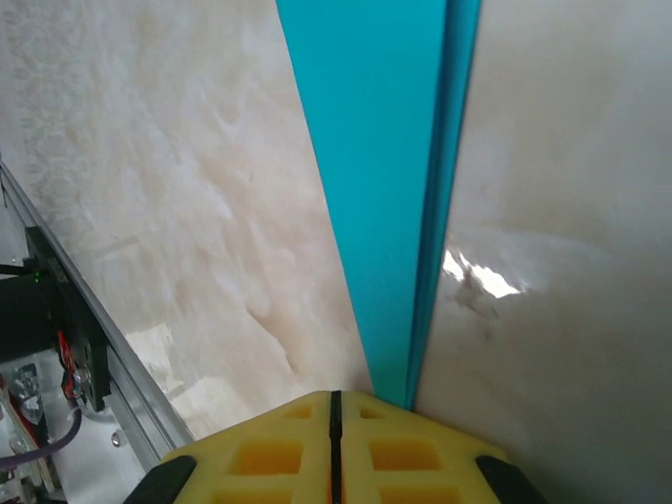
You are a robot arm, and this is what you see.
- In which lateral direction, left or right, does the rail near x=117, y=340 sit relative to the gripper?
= left
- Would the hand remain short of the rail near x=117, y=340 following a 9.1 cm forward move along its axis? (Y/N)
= Y
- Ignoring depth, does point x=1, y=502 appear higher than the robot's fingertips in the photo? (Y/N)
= N
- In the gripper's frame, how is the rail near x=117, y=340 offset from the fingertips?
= left by 13.3 cm, down by 8.1 cm and forward by 13.3 cm
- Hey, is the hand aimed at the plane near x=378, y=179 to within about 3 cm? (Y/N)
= N
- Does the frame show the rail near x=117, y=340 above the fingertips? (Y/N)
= Y
